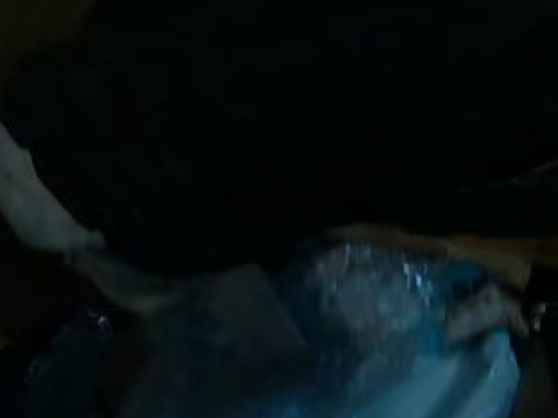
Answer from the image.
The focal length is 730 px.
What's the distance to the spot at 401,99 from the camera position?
about 186 mm
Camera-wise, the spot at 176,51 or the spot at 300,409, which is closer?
the spot at 176,51
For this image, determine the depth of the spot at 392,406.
about 317 mm
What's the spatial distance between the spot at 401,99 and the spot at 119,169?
about 92 mm
